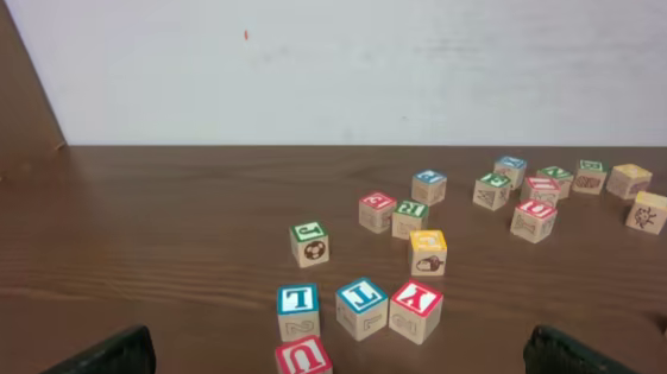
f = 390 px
(1) If this shot were displayed unmirrored, unlike a selfie preview, is the red-faced cube at (535, 215) on the left or right of the block at (360, 296)?
Solution: right
(2) Sliding the block at (360, 296) away from the red-faced cube at (535, 215)? Push it right or left, as the camera sees it?
Solution: left
(3) Reading the photo row by row from the bottom, which of the block at (360, 296) or the red-faced cube at (535, 215) would you reach first?
Solution: the block
(4) Printing this photo line by line beginning at the top, would the red-faced cube at (535, 215) start printing earlier than the block at (360, 296)?
Solution: yes
